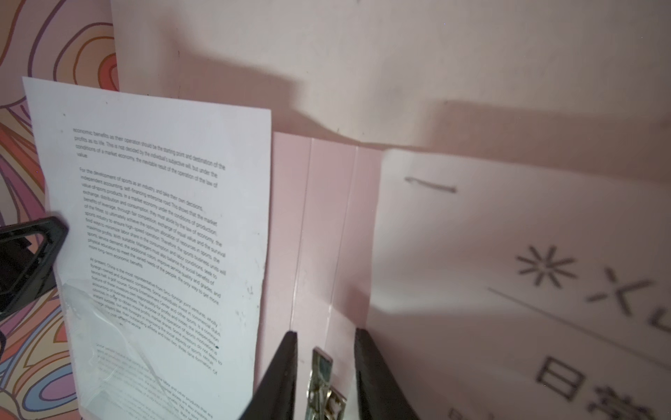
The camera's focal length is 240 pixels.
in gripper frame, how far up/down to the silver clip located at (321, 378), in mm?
33 mm down.
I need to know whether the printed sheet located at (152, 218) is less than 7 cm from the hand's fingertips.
Nope.
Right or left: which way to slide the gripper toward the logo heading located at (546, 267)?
Right.
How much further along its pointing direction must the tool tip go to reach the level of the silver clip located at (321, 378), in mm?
About 7 mm.
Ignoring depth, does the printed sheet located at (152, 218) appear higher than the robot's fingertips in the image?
Yep.
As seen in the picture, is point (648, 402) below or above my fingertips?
Below.
